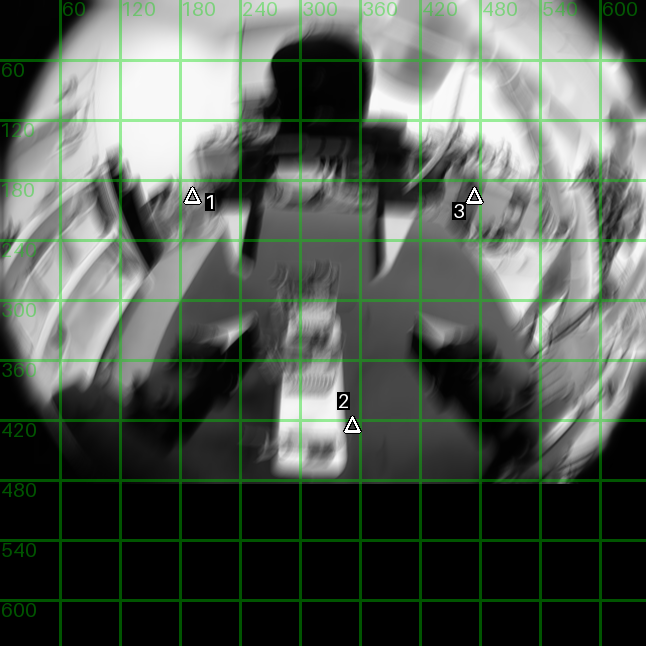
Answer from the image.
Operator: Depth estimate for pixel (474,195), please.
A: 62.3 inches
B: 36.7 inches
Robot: A: 62.3 inches
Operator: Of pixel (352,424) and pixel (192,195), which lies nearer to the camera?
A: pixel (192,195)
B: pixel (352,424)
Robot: B: pixel (352,424)
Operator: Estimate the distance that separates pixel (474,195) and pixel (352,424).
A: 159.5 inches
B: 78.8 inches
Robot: B: 78.8 inches
